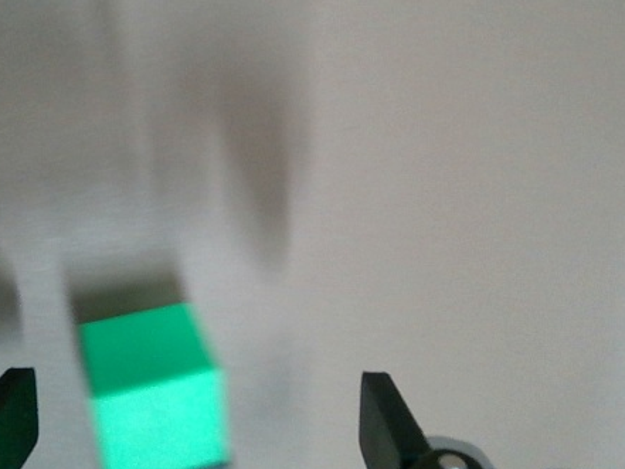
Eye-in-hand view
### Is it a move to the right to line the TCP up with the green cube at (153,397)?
no

